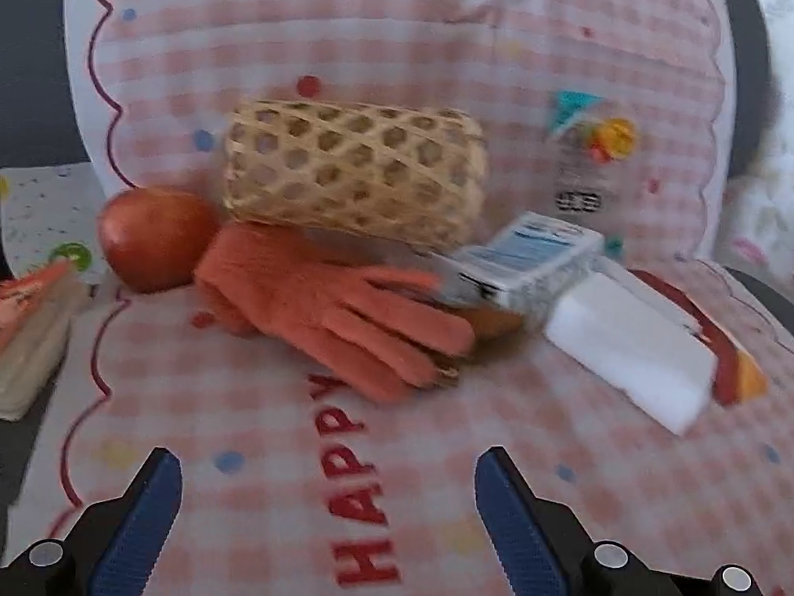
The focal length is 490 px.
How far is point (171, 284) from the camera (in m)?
0.301
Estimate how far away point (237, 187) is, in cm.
23.9
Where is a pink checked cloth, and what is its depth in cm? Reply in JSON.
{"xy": [345, 583], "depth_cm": 15.7}
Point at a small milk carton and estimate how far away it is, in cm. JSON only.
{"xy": [529, 265], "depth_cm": 26.3}
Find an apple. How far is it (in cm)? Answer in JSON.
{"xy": [157, 238], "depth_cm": 28.1}
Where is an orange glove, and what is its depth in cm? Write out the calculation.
Position in the image: (337, 312)
Endpoints: (212, 242), (441, 357)
Apparent size = √((441 − 212)² + (357 − 242)²) = 256 px
Physical size ≈ 13.1 cm
Depth = focal length × physical size ÷ apparent size = 490 × 13.1 ÷ 256 = 25.1 cm
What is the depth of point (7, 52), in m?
0.230
